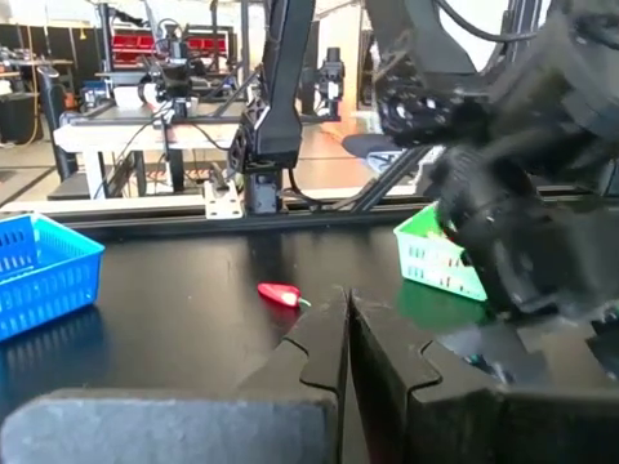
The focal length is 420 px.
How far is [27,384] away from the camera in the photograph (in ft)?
0.986

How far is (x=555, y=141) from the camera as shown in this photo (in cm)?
22.4

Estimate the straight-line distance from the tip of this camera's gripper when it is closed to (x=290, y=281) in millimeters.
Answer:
346

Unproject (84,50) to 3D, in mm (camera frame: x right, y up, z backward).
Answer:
(-2498, 2010, -4628)

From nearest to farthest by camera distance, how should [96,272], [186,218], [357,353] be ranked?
1. [357,353]
2. [96,272]
3. [186,218]

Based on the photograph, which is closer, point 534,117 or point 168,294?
point 534,117

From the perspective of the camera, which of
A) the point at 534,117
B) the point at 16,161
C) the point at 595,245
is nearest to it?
the point at 595,245

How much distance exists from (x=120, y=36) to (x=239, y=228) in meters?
2.859

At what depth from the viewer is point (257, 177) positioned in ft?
1.907

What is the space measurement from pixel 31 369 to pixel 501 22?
0.667 metres

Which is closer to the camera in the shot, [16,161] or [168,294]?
[168,294]

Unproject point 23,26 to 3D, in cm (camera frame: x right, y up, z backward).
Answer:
(-294.9, 212.3, -430.3)

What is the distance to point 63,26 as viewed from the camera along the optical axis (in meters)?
4.464

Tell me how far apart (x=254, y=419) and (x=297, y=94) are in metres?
0.521

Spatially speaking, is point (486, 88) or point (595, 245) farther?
point (486, 88)

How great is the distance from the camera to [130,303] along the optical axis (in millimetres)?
405

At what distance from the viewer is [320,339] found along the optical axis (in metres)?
0.073

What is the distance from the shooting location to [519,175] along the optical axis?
25.1 centimetres

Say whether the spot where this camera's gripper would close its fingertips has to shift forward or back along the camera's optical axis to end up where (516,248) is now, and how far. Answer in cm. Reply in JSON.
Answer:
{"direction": "forward", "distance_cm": 12.3}

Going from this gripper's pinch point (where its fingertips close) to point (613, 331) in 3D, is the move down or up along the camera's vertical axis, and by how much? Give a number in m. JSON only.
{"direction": "down", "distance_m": 0.039}

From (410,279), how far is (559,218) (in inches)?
10.02

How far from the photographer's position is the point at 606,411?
0.034m

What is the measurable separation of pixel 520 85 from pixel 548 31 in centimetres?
2.9

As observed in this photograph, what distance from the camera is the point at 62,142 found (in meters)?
1.446

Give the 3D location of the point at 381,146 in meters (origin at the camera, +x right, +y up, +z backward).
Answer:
(0.475, 0.569, -2.781)

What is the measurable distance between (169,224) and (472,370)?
54.3 cm

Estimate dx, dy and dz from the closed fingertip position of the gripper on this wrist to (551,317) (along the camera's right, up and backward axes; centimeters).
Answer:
(12.5, -2.8, -12.3)
